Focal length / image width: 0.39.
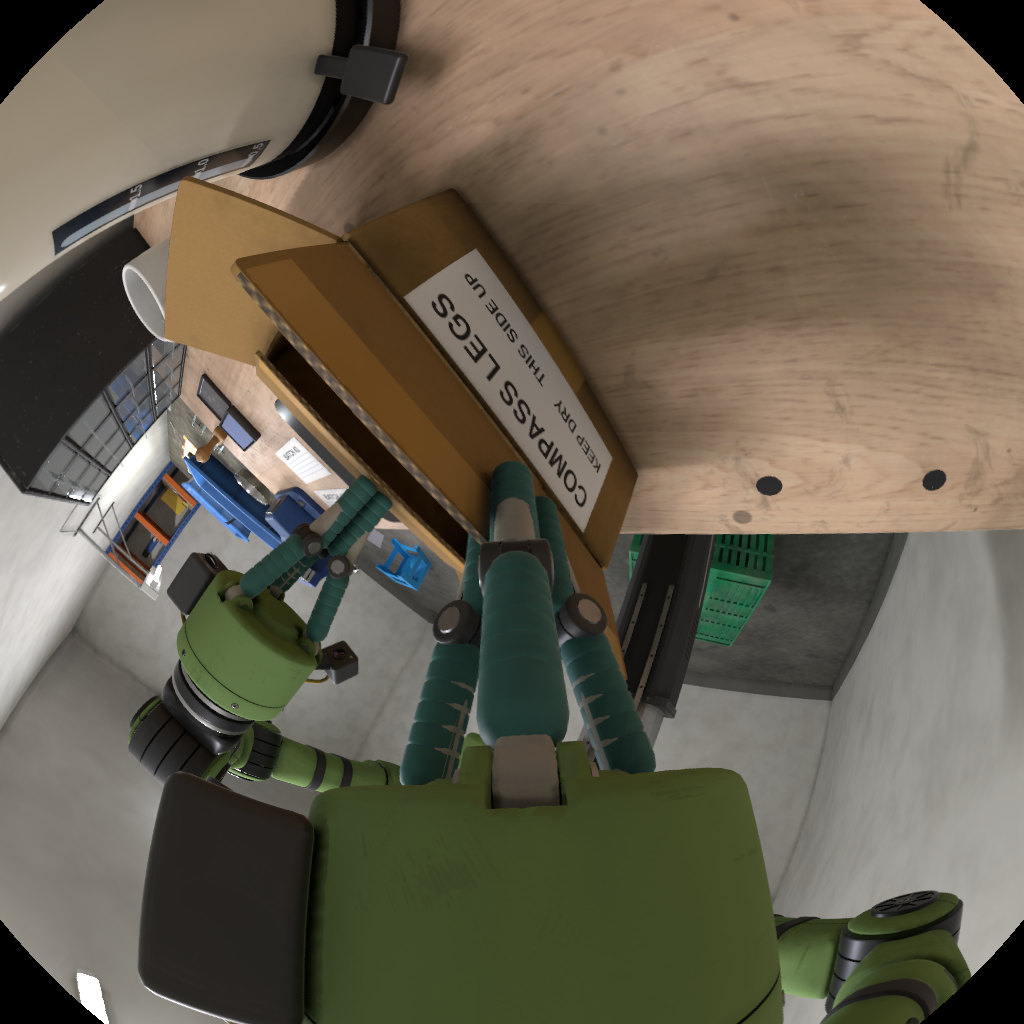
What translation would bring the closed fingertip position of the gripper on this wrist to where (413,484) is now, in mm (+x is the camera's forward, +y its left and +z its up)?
(172, 79, 24)

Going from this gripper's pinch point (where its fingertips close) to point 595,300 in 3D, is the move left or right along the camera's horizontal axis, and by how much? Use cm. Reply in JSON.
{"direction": "right", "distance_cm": 4.2}

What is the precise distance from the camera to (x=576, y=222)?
5.87 inches

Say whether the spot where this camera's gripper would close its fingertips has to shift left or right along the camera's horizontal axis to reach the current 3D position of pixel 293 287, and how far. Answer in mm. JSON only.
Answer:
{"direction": "left", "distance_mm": 54}

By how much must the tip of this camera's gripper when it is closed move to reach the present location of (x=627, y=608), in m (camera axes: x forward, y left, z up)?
(0.601, -0.225, -0.187)

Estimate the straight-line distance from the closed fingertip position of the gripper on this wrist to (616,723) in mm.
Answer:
74

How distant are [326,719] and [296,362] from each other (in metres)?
4.913

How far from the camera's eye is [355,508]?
0.213 m

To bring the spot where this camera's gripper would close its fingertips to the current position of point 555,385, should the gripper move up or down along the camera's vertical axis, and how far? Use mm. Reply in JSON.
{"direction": "up", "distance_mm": 69}

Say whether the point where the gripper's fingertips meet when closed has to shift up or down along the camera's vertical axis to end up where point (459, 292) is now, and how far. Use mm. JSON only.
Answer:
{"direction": "up", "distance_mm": 98}

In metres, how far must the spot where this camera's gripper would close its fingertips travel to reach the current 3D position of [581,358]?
0.129

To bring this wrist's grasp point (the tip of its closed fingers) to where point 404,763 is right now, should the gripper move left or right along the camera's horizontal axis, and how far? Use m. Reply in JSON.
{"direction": "left", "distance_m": 0.026}

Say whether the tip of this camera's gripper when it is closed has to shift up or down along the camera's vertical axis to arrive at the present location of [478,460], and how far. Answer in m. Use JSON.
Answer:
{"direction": "up", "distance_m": 0.020}

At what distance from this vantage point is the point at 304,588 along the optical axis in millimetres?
3854

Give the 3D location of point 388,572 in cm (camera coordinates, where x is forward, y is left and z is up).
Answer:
(326.7, 106.6, -52.2)

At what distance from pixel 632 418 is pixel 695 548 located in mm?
599

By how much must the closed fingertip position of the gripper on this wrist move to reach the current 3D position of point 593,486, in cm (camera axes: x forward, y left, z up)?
(8.9, -4.6, 1.7)

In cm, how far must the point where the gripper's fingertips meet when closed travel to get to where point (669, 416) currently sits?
14.0

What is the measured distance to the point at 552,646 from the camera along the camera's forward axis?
61 mm

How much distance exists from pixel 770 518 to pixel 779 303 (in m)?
0.158
